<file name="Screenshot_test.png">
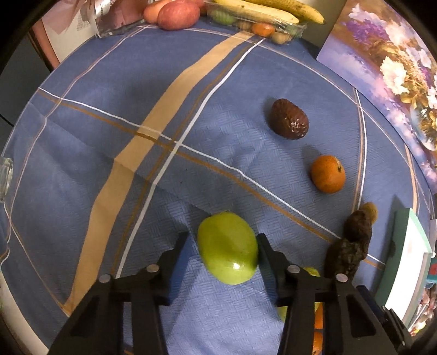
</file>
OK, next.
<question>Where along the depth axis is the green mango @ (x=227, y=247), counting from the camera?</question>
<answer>9.7 centimetres</answer>
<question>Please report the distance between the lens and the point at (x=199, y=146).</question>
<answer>13.7 centimetres</answer>
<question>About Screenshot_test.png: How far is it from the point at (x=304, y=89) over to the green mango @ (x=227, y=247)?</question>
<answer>20.7 centimetres</answer>
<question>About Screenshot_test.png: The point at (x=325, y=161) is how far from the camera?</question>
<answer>12.5 centimetres</answer>
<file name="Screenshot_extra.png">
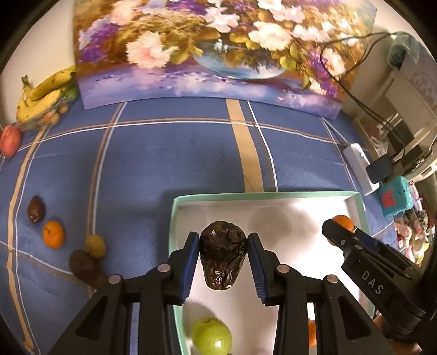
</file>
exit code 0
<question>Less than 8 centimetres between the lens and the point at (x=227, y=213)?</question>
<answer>no</answer>
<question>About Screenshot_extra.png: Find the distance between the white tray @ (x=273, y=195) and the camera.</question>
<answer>18.9 centimetres</answer>
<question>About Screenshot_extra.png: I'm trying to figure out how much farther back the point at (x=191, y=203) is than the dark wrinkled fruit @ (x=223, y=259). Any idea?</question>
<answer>6.2 centimetres</answer>
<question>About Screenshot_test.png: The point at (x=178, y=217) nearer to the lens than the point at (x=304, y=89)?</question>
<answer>yes</answer>
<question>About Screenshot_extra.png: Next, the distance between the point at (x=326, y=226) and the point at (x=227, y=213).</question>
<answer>11.0 centimetres</answer>
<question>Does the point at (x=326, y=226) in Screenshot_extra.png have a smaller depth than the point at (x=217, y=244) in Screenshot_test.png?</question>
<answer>no</answer>
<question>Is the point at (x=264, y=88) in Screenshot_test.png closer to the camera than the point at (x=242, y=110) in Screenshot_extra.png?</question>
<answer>yes</answer>
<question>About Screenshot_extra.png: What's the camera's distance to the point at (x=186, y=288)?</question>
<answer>7.3 centimetres</answer>
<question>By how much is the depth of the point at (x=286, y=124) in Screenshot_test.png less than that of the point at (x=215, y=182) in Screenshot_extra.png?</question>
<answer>7.3 centimetres</answer>
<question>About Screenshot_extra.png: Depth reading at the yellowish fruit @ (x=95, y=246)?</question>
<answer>13.4 centimetres</answer>
